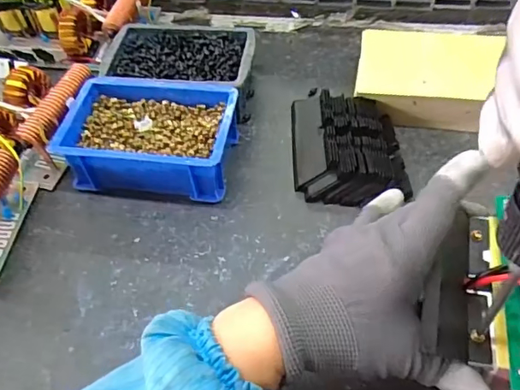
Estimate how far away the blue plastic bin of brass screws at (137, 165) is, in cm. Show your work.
Edges: (59, 126), (235, 143)
True size: about 16.4 cm
Size in the image = sqrt((235 - 59)^2 + (143 - 126)^2) = 177 px
Focal length: about 510 px
Depth = focal length * true size / size in the image = 510 * 16.4 / 177 = 47.3 cm
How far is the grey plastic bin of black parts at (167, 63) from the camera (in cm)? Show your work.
Edges: (99, 69), (251, 75)
True size: about 16.2 cm
Size in the image = sqrt((251 - 99)^2 + (75 - 69)^2) = 152 px
Depth = focal length * true size / size in the image = 510 * 16.2 / 152 = 54.4 cm
